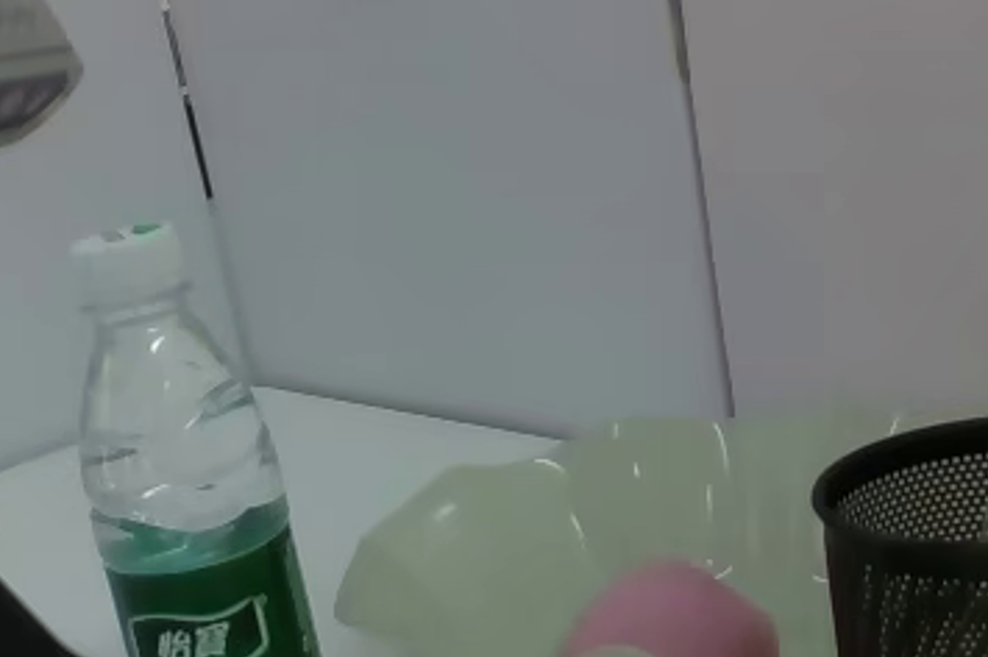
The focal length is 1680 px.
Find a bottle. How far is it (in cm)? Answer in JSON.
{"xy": [182, 471], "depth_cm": 48.7}
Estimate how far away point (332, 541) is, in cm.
74.0
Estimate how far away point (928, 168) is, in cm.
57.9
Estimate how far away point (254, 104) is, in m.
0.928
